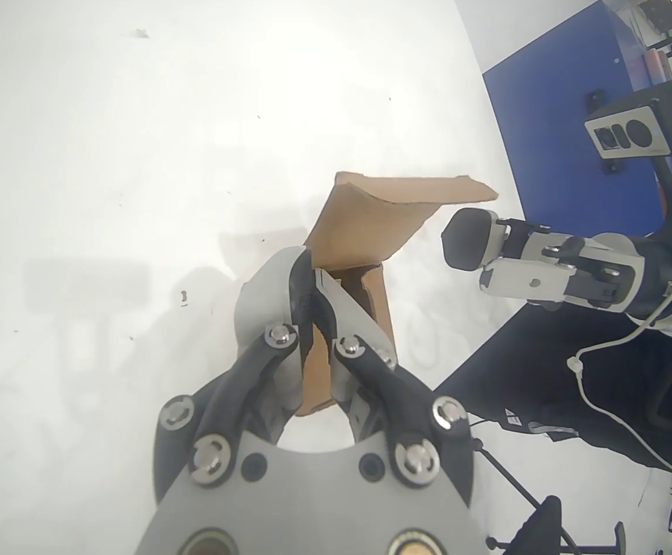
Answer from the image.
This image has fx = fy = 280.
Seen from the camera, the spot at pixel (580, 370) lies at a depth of 24 in.
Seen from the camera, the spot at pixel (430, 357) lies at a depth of 13 in.
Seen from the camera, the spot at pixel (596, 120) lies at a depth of 7 in.
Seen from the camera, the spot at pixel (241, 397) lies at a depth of 3 in.
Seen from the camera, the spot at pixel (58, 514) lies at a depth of 6 in.
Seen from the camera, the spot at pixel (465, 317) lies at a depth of 15 in.
